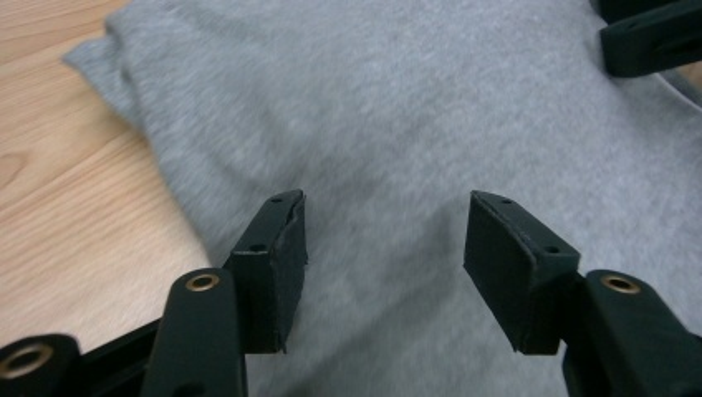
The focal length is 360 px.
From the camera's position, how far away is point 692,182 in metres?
0.152

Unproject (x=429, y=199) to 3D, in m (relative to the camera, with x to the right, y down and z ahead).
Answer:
(0.020, 0.000, 0.094)

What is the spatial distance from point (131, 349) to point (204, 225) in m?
0.048

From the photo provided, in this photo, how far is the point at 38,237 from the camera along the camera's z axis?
0.123 meters

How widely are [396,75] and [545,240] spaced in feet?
0.238

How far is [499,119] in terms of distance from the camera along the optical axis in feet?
0.412

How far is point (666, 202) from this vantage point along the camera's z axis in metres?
0.146

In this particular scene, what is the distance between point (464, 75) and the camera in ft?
0.415

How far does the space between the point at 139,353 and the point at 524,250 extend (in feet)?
0.246

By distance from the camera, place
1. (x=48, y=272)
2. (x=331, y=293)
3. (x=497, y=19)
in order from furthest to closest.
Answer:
(x=497, y=19) → (x=48, y=272) → (x=331, y=293)

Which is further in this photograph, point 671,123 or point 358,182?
point 671,123

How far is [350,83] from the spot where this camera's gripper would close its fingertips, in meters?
0.046

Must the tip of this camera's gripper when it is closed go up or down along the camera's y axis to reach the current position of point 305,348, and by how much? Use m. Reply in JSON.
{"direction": "down", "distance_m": 0.028}

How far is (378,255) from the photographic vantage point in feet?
0.292

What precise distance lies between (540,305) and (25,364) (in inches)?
3.39

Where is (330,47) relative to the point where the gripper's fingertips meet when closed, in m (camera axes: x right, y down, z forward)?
(-0.017, -0.060, 0.010)

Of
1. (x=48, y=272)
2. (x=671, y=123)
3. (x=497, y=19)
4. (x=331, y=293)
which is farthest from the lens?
(x=671, y=123)

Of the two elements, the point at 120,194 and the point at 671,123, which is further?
the point at 671,123

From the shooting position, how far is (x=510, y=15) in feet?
0.472

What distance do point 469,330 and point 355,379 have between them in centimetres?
3.1

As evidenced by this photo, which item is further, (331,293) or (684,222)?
(684,222)

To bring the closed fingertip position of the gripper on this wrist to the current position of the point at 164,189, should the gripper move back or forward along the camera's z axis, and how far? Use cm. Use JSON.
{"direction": "forward", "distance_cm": 2.2}

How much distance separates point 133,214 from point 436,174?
0.108 metres

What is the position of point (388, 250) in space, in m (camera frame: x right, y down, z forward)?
(0.009, 0.013, 0.090)

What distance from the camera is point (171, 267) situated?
0.123 m

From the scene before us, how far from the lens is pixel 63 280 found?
11.7cm

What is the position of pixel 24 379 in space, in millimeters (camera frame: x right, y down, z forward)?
(-44, 24, 48)
